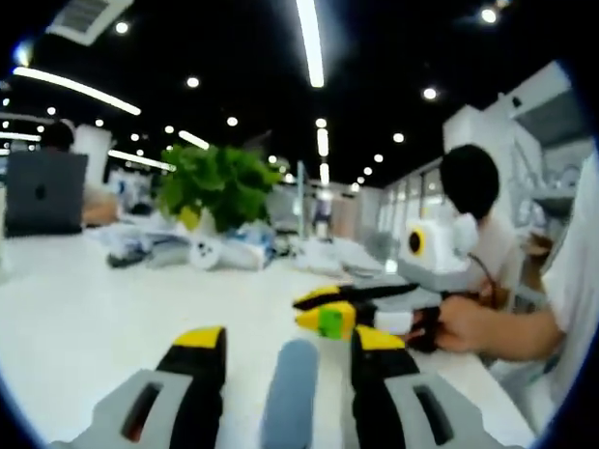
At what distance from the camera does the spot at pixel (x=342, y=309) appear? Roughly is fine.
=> 15 cm
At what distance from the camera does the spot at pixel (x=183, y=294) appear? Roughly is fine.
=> 23 cm
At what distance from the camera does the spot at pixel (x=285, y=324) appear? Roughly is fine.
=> 21 cm
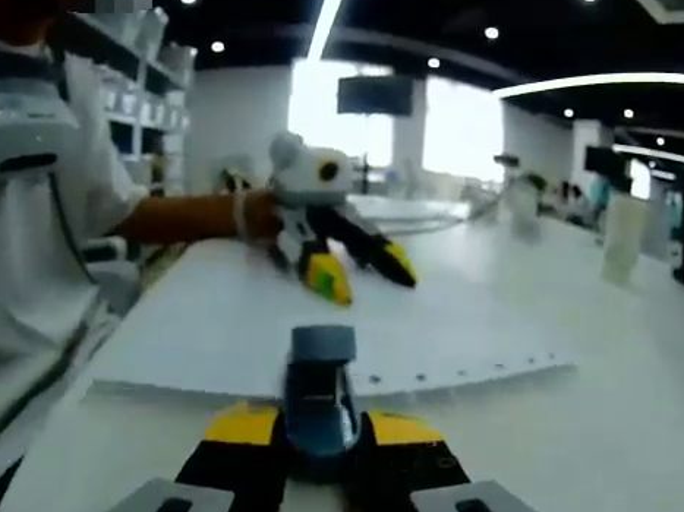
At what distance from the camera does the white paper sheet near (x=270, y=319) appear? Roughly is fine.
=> 21 cm
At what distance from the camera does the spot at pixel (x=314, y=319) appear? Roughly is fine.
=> 22 cm
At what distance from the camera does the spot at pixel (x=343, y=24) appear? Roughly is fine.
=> 345 cm
